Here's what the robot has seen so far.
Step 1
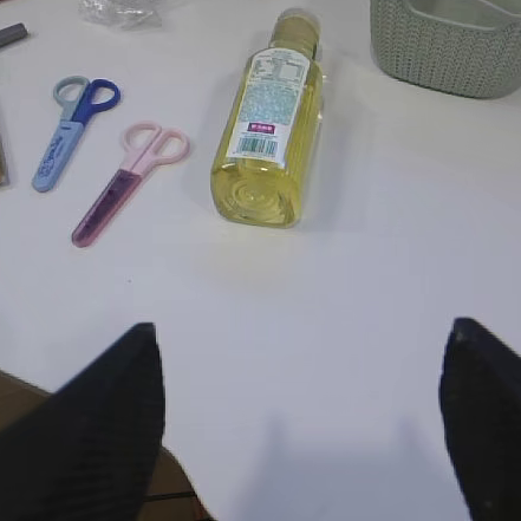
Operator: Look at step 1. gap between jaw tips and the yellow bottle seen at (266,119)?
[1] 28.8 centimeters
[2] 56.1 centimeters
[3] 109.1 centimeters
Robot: [1] 28.8 centimeters
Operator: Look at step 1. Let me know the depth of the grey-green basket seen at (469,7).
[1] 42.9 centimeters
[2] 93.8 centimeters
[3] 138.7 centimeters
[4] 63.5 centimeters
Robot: [1] 42.9 centimeters
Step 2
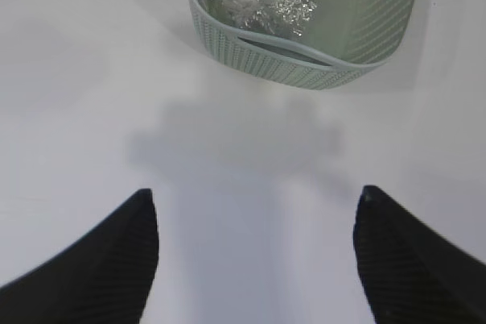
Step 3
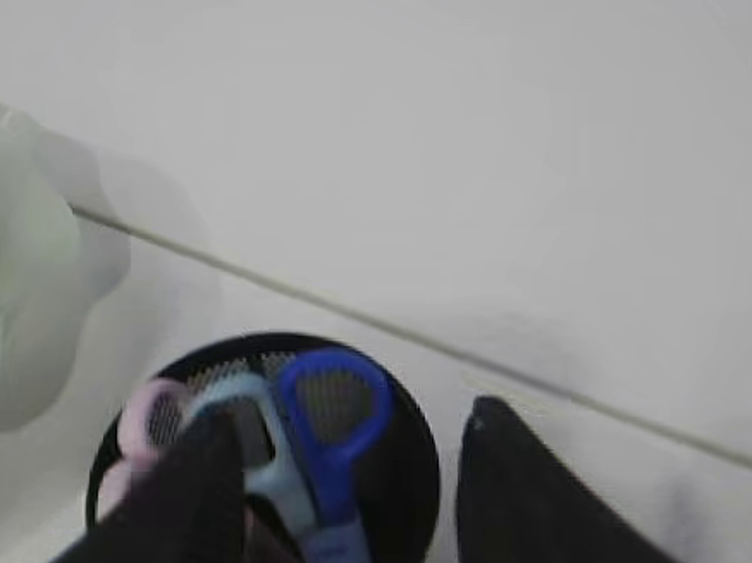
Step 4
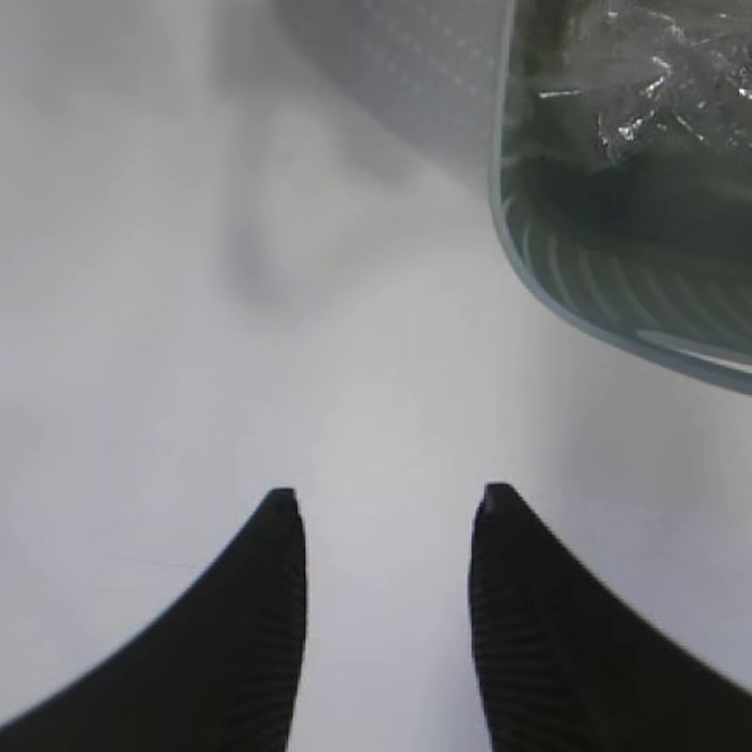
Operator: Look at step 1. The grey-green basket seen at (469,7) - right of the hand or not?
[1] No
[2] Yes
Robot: [2] Yes
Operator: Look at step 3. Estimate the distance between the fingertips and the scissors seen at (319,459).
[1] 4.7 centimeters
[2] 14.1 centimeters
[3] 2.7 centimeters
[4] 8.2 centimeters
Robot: [4] 8.2 centimeters
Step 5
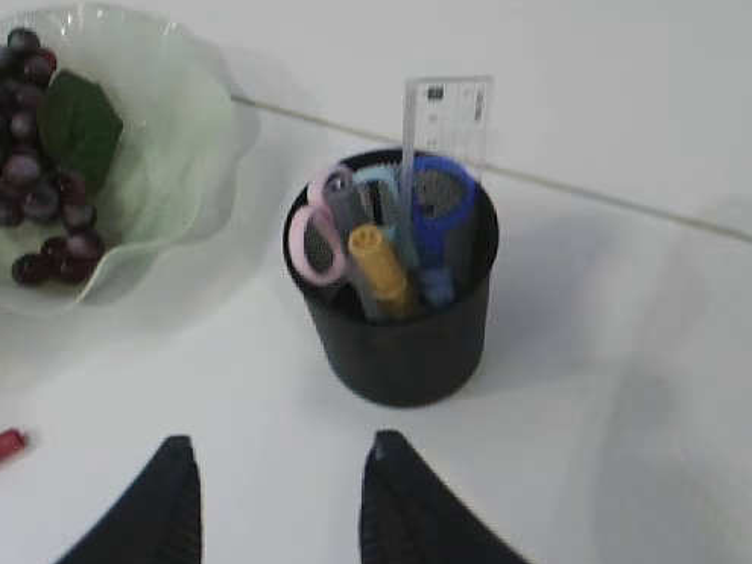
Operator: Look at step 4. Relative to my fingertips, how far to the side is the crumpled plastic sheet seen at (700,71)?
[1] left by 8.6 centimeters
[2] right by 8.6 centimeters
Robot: [2] right by 8.6 centimeters
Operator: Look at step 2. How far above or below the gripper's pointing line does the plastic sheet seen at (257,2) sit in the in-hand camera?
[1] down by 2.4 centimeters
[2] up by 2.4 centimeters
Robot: [2] up by 2.4 centimeters
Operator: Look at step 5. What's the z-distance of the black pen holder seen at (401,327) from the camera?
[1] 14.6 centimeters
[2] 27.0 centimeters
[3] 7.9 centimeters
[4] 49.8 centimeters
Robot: [2] 27.0 centimeters
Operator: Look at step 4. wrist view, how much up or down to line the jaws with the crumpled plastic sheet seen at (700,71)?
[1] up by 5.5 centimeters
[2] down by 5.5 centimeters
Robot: [1] up by 5.5 centimeters
